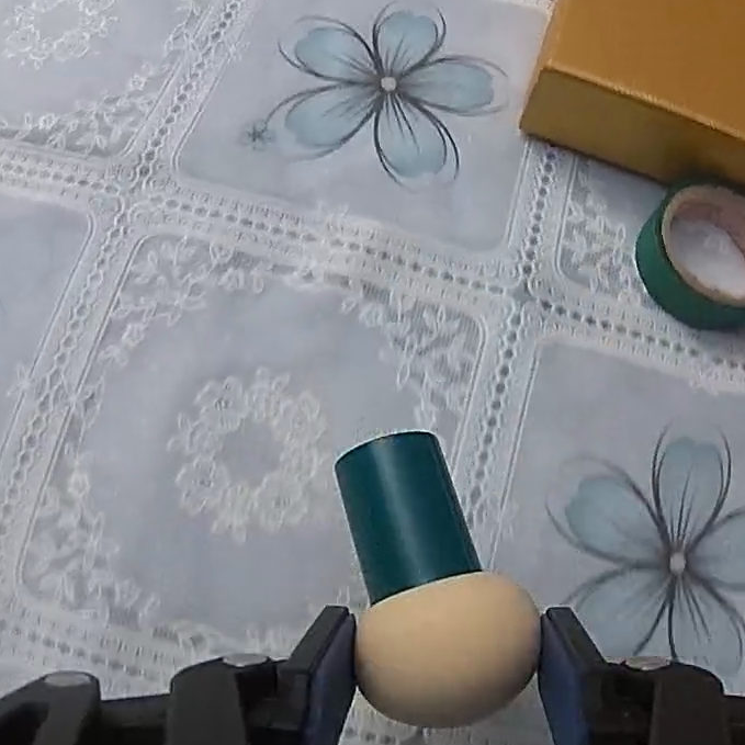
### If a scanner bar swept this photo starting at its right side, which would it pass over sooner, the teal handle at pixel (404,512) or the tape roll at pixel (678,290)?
The tape roll.

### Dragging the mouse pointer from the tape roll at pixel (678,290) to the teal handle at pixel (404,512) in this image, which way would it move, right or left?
Left.

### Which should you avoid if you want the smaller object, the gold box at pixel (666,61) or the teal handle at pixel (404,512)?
The gold box.

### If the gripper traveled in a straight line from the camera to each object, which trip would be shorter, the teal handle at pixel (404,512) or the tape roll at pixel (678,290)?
The teal handle.

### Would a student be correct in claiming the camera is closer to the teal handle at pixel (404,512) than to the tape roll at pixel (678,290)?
Yes.

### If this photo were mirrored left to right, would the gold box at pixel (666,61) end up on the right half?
No.

